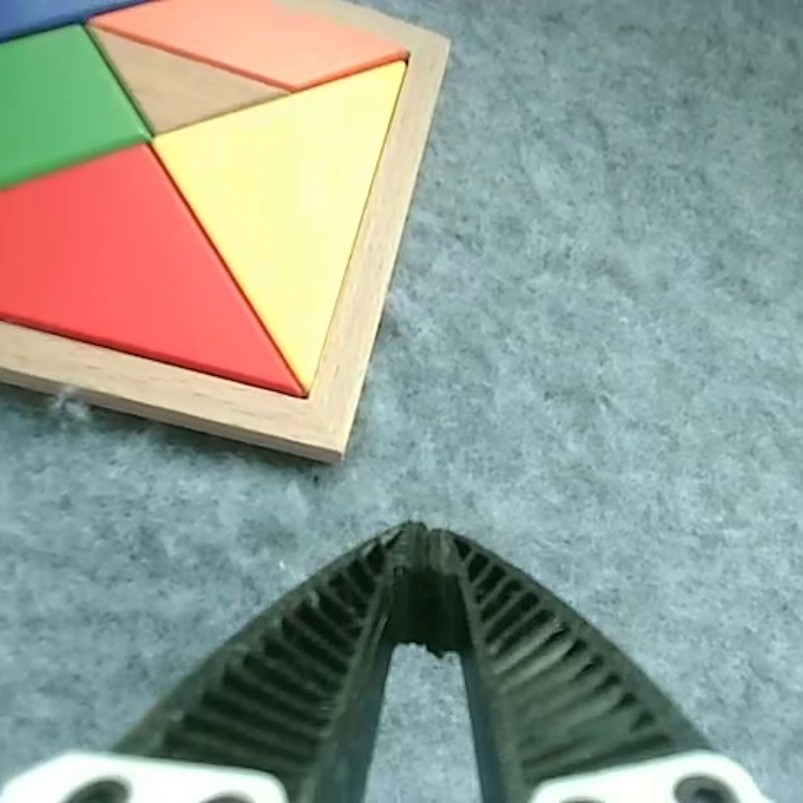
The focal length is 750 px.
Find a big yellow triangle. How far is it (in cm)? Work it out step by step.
Position in the image: (275, 176)
Edge pixels: (170, 171), (359, 227)
Apparent size = √((359 − 170)² + (227 − 171)²) = 197 px
Physical size ≈ 4.2 cm
Depth = focal length × physical size ÷ apparent size = 750 × 4.2 ÷ 197 = 16.0 cm
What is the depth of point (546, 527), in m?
0.171
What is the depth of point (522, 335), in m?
0.187
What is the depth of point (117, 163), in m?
0.164
